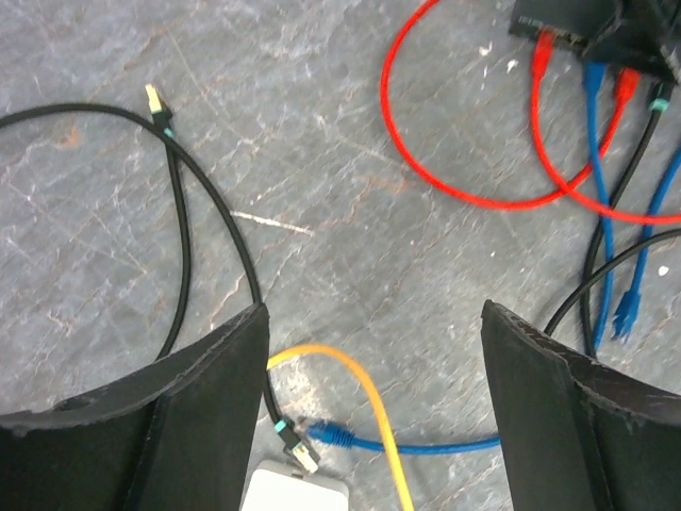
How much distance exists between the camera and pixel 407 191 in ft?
1.168

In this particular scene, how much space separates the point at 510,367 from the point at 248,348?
0.223 feet

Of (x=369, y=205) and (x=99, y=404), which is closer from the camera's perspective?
(x=99, y=404)

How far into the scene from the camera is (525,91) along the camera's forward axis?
0.359 meters

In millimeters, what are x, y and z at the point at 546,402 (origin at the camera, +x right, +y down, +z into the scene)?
(41, 29, 88)

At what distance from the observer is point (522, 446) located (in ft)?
0.340

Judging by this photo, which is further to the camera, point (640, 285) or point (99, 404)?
point (640, 285)

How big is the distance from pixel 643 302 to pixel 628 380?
0.314 m

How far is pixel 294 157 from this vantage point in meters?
0.363

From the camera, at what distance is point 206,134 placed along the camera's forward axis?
0.369 metres

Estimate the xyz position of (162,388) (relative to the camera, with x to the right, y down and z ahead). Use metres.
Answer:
(-0.031, 0.023, 0.084)

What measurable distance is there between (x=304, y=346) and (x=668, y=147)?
33.0 centimetres

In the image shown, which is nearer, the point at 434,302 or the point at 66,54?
the point at 434,302

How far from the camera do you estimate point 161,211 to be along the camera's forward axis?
36.5cm

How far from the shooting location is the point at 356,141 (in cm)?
36.2

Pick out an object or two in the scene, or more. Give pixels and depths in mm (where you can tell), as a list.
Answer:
- yellow cable (361, 373)
- blue plug (329, 433): 336 mm

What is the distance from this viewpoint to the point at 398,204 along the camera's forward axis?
355mm

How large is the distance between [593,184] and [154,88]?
1.144ft
